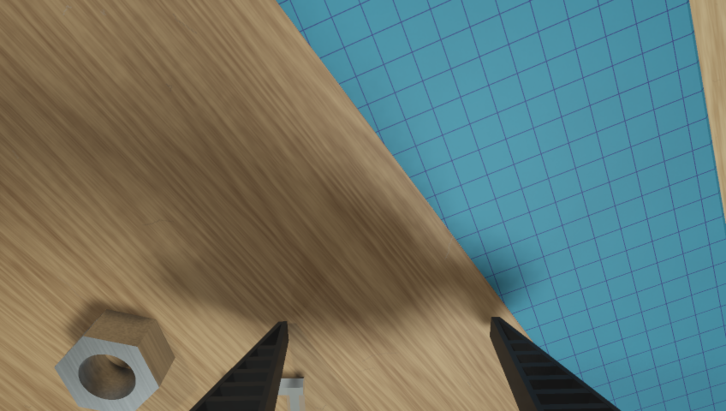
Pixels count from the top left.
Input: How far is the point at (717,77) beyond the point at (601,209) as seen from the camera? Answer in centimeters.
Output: approximately 61.4 cm
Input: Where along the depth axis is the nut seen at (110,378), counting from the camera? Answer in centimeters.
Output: approximately 18.6 cm
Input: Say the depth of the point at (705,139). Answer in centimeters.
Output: approximately 16.3 cm
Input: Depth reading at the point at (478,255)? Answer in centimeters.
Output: approximately 17.8 cm
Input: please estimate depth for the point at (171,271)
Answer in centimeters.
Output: approximately 17.8 cm
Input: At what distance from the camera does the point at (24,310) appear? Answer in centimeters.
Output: approximately 18.3 cm
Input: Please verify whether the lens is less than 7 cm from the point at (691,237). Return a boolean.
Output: false
